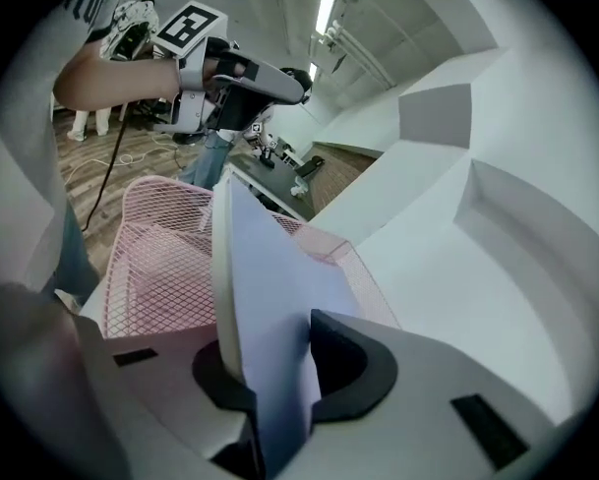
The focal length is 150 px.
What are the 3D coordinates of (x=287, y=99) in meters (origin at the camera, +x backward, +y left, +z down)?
(-0.142, 0.014, -0.174)

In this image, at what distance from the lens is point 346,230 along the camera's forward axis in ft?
1.775

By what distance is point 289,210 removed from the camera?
3.591 ft

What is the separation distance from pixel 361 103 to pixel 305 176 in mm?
2143

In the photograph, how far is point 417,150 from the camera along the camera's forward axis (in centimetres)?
43.3

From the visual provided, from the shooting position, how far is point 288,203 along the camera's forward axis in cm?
110.3

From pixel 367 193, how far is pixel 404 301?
42.5 centimetres

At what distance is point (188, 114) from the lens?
0.387 feet

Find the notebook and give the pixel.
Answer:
(266, 272)

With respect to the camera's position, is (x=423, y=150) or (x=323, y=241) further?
(x=423, y=150)

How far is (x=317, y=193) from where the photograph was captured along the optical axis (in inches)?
65.43

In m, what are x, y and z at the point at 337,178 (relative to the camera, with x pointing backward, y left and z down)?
(-1.433, -0.395, -0.630)

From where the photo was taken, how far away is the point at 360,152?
3.832 feet

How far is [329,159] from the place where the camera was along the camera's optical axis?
2045 millimetres

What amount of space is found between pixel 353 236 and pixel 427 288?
11.52 inches

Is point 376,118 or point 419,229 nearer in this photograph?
point 419,229

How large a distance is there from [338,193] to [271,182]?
1.894ft
